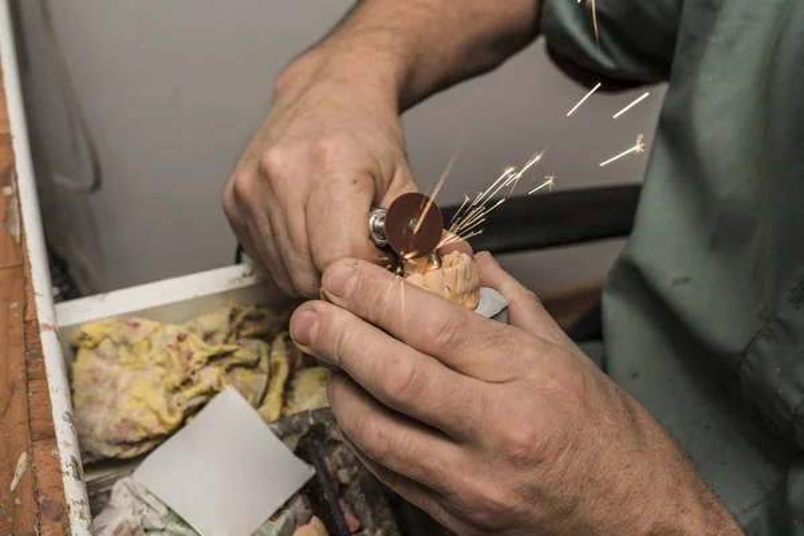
the cutting disc at (409, 223) range from camera - 0.42 meters
